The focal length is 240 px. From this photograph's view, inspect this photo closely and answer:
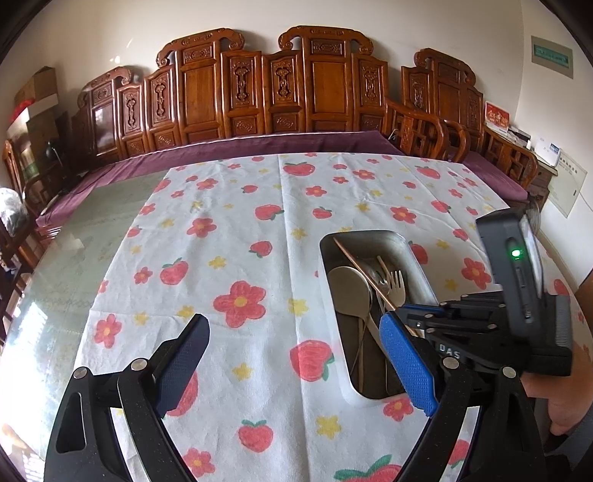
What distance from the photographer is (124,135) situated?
1.063 metres

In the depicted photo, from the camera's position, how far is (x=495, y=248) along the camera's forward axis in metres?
0.100

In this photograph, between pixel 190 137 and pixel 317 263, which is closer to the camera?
pixel 317 263

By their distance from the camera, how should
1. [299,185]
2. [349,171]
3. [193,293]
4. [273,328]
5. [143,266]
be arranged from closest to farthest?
[273,328]
[193,293]
[143,266]
[299,185]
[349,171]

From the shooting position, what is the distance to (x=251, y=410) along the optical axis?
0.622ft

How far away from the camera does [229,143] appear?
42.51 inches

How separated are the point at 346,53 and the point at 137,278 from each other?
1.386m

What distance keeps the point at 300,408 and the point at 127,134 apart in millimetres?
1604

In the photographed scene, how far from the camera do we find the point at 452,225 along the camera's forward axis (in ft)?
1.348

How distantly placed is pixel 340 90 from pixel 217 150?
73.1 centimetres

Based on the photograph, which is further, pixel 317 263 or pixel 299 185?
pixel 299 185

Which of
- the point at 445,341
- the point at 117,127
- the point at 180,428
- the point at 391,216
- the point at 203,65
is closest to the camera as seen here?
the point at 445,341

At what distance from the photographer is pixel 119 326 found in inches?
9.78

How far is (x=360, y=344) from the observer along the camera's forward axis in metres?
0.242

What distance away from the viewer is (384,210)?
0.439 m

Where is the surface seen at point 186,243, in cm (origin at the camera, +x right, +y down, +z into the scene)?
(-19.0, 0.2, 37.5)

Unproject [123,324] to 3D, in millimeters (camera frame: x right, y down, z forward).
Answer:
(-248, 116, 252)

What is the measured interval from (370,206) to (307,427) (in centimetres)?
39.5

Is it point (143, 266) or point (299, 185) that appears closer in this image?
point (143, 266)

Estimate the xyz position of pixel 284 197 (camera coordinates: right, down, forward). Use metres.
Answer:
(-0.024, -0.088, 0.471)

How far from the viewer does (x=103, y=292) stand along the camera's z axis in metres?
0.290

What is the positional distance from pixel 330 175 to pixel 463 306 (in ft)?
1.435

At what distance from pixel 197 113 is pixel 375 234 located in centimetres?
123.5
